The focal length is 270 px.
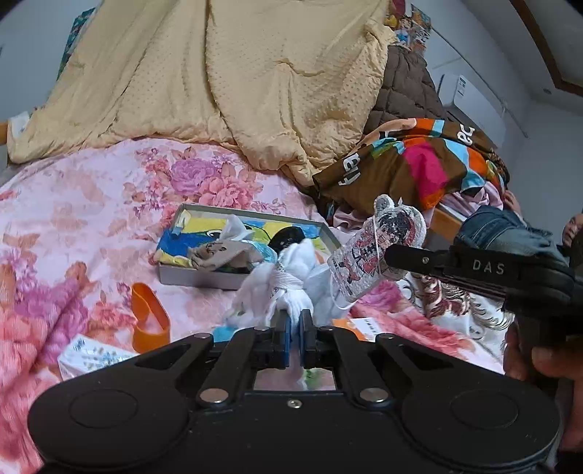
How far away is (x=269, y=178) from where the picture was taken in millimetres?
760

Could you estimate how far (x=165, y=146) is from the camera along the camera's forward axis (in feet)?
2.09

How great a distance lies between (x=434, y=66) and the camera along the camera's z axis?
127.6 cm

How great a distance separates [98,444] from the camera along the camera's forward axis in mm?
33

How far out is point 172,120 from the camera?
0.64 meters

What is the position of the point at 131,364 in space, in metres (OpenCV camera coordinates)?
(-0.050, 0.034, 0.067)

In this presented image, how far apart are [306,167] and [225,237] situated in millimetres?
435

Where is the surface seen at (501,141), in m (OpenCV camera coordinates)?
(1.653, -0.886, 1.585)

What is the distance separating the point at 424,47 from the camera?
1.17 meters

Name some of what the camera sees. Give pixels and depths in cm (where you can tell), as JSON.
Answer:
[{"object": "orange band", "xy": [148, 317]}, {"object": "yellow quilt", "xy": [237, 80], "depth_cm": 79.6}, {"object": "shallow grey box", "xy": [197, 279], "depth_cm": 40.2}, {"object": "pink floral bedsheet", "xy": [91, 204], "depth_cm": 42.2}, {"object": "brown multicoloured garment", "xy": [419, 160], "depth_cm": 60.7}, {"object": "beige sock", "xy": [222, 252], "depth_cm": 35.0}]

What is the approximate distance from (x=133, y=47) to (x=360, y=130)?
87.2 cm

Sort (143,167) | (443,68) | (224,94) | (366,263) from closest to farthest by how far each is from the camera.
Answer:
(366,263), (143,167), (224,94), (443,68)

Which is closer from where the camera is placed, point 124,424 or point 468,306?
point 124,424

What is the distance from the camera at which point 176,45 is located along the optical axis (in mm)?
661

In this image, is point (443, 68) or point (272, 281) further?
point (443, 68)

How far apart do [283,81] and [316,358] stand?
105.1 centimetres

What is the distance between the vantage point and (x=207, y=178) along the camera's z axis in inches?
26.11

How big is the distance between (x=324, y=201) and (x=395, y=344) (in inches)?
28.57
